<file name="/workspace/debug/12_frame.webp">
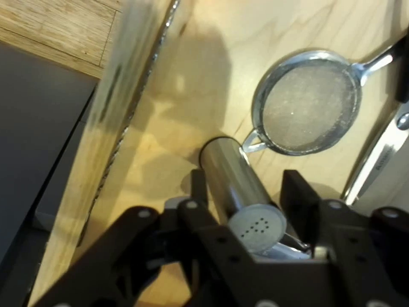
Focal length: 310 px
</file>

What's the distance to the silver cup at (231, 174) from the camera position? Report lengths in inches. ~7.3 in
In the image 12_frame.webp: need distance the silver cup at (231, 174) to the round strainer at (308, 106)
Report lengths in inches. ~3.1 in
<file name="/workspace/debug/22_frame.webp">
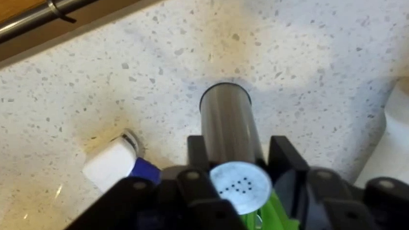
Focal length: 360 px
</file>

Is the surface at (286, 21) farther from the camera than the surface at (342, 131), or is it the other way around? the surface at (342, 131)
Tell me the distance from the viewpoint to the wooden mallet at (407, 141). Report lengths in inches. ~9.2 in
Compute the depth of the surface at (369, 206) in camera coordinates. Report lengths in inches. ~4.8 in
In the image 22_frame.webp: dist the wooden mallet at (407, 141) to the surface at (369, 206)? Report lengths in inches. ~5.2 in
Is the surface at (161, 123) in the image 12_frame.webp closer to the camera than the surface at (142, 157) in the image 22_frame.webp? yep
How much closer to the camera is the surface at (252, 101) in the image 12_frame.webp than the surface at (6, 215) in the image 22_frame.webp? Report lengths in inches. 3.6 in
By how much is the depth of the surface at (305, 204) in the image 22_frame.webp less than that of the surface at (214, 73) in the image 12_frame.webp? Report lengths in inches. 2.9 in
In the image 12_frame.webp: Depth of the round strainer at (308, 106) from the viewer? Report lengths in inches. ~8.6 in
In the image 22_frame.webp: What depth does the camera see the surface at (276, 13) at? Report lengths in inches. ~8.8 in
